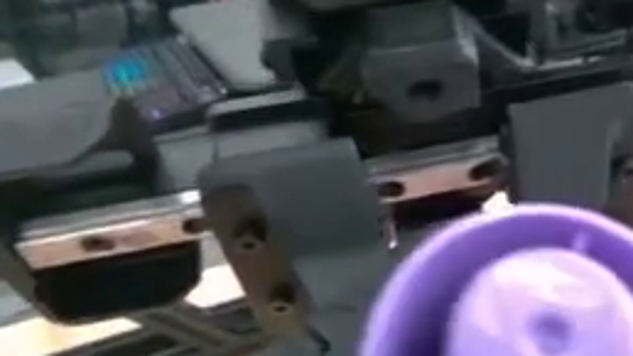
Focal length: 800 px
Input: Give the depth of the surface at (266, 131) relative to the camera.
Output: Approx. 16.7 cm
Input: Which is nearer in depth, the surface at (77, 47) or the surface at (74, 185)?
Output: The surface at (74, 185)
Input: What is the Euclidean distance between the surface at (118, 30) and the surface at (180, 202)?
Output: Approx. 367.7 cm
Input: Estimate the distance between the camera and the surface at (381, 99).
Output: Approx. 16.0 cm
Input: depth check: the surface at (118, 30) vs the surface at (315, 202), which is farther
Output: The surface at (118, 30)
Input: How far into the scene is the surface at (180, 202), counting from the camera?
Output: Approx. 17.6 cm
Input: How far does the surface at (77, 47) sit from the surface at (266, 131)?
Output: Approx. 369.8 cm
